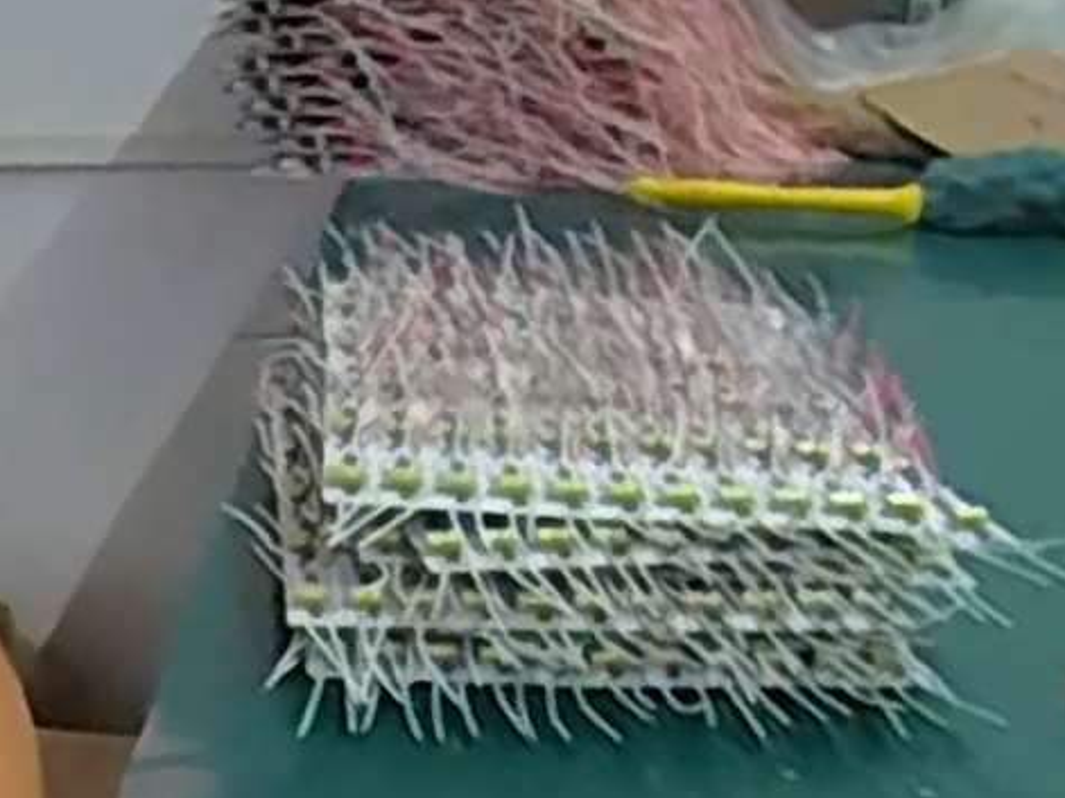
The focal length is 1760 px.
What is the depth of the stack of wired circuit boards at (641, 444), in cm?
67.8
